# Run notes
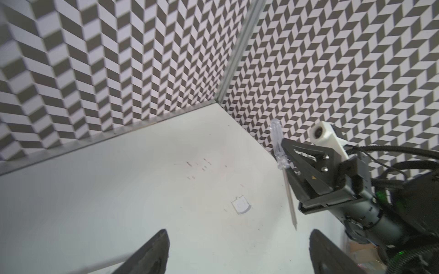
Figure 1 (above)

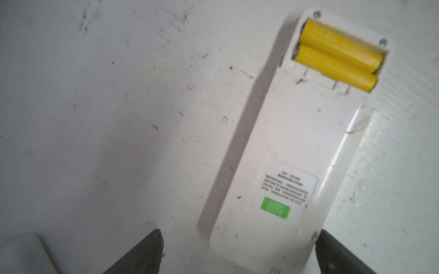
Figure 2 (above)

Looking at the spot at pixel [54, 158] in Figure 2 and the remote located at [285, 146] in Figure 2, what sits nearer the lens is the remote located at [285, 146] in Figure 2.
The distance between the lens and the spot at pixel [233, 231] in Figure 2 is 8.5 centimeters.
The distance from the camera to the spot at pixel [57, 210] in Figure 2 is 11.0 centimeters.
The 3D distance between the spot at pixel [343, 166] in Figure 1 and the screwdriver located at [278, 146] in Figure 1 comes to 8.4 centimeters.
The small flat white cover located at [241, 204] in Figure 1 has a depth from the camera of 43.7 centimeters.
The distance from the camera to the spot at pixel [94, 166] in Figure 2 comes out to 10.6 centimeters.
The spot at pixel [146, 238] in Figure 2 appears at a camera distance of 8.3 centimeters.
